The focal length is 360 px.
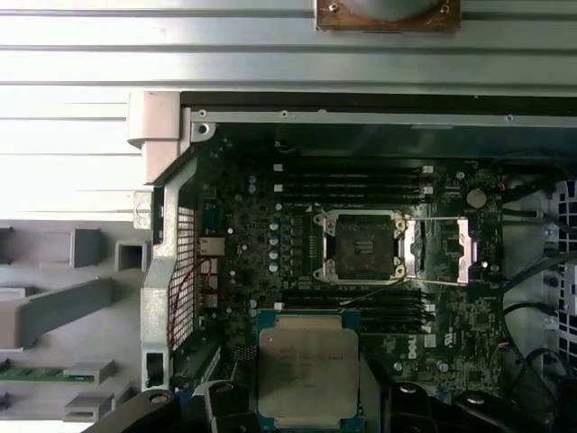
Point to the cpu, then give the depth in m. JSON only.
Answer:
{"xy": [308, 372], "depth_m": 0.151}

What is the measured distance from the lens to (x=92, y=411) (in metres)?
0.350

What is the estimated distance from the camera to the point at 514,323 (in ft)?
1.225

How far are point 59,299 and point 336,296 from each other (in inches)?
9.72

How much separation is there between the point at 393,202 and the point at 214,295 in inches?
7.90

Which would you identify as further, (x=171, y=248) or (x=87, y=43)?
(x=87, y=43)

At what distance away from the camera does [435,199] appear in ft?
1.194

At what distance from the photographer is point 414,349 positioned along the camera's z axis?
36.2 centimetres

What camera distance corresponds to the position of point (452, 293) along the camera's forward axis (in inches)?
14.25

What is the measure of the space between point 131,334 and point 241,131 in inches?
10.16

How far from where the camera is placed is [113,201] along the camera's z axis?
0.386m

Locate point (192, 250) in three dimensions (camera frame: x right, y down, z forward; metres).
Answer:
(-0.085, 0.027, 0.323)

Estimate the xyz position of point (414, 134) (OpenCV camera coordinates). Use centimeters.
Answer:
(9.0, -6.0, 25.2)

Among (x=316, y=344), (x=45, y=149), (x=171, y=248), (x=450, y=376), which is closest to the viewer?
(x=316, y=344)

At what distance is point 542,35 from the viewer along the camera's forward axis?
392mm

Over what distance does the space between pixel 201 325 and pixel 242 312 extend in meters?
0.044

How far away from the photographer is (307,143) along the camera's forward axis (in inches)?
12.44
